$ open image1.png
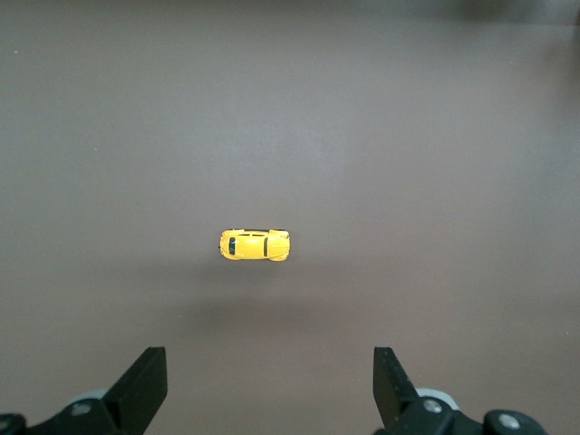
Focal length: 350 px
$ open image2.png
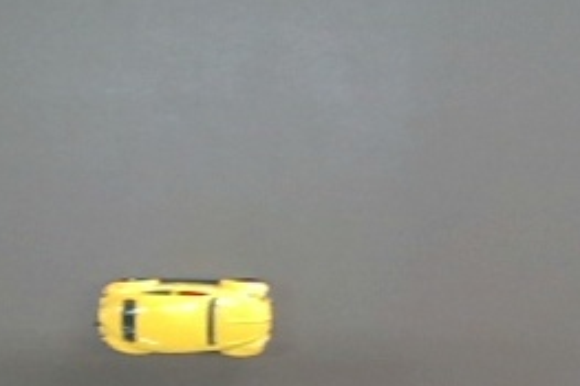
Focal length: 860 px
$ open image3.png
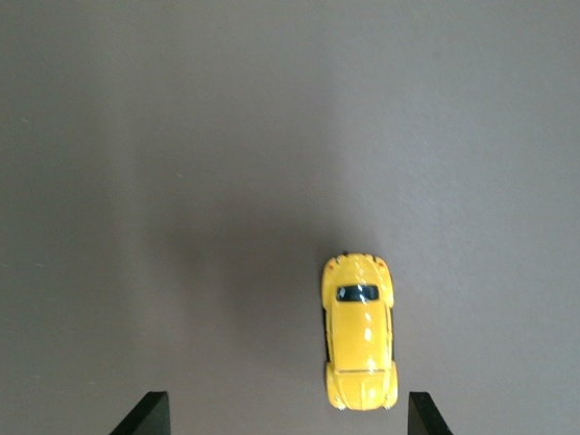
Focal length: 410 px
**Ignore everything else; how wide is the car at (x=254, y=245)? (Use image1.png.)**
about 4.4 centimetres

